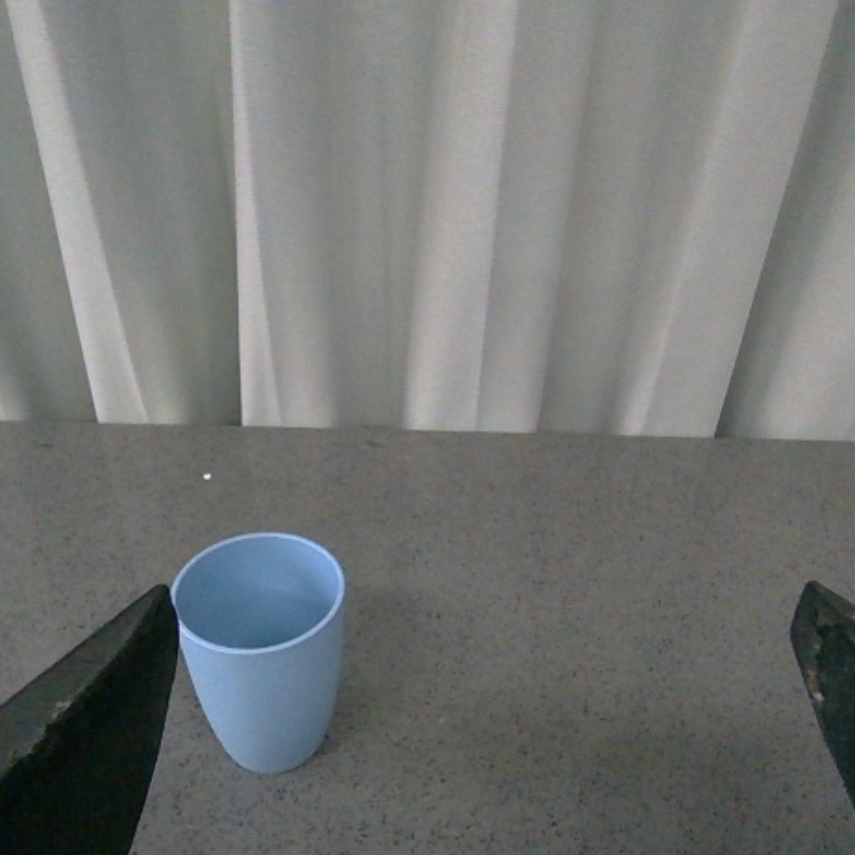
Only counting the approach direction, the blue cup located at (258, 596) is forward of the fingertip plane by 22.4cm.
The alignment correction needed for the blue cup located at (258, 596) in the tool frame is 8.8cm left and 19.1cm down.
